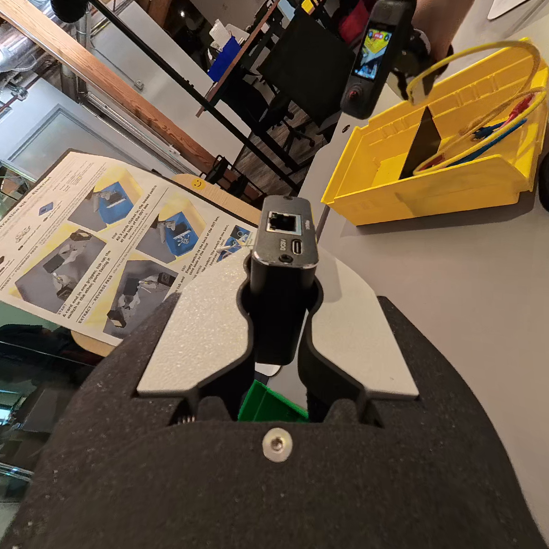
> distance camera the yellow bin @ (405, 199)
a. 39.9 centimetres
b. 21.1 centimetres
a
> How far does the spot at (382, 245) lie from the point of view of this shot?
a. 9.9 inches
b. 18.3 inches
b
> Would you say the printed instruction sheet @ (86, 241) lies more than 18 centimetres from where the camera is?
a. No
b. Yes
b
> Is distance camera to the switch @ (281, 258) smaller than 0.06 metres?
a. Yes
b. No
b
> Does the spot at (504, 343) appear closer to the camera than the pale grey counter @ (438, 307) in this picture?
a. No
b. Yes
b
